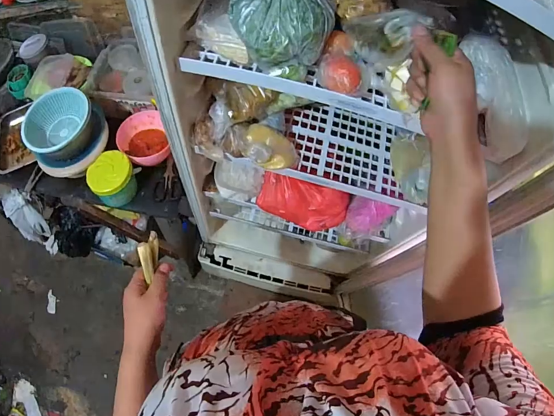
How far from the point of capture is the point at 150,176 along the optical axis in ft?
2.85

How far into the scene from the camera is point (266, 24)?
341 mm

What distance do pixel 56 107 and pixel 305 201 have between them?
0.68m

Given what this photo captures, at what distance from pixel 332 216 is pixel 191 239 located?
0.70m

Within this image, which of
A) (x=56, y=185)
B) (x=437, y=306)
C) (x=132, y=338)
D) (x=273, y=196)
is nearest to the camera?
(x=437, y=306)

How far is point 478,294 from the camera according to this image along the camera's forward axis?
332mm

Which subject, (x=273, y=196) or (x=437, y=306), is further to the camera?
(x=273, y=196)

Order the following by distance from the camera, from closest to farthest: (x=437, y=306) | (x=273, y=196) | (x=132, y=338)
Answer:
1. (x=437, y=306)
2. (x=132, y=338)
3. (x=273, y=196)

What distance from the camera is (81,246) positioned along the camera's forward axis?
1.13 meters

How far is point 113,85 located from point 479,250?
37.21 inches

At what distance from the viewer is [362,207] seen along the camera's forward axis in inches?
29.61

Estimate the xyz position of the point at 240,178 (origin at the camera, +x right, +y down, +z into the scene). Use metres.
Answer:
(-0.079, -0.064, 0.759)

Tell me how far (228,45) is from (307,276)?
913 millimetres

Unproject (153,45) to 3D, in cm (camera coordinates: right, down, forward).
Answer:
(-13.7, -18.4, 34.6)

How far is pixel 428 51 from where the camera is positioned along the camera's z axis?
1.023ft

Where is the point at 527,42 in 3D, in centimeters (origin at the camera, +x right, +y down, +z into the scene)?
(35.6, -22.9, 35.2)

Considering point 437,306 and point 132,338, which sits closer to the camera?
point 437,306

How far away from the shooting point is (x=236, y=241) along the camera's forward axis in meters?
1.15

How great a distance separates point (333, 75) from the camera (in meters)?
0.38

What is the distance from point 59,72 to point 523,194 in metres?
1.09

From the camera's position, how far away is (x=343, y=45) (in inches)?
15.64

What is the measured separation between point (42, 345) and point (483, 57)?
1.74m
